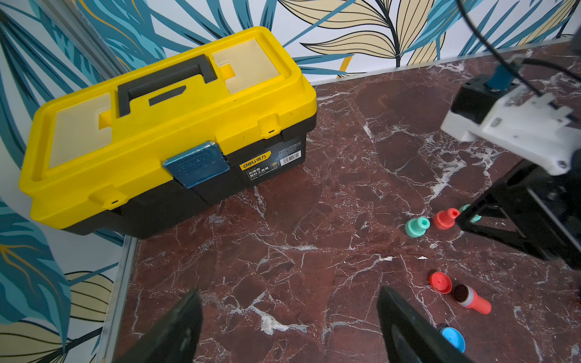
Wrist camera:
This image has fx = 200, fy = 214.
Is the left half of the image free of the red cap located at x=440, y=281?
yes
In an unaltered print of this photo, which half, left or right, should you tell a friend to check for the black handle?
left
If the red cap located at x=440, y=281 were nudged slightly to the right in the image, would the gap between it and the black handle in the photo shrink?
no
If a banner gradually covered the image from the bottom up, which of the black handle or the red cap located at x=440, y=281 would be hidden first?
the red cap
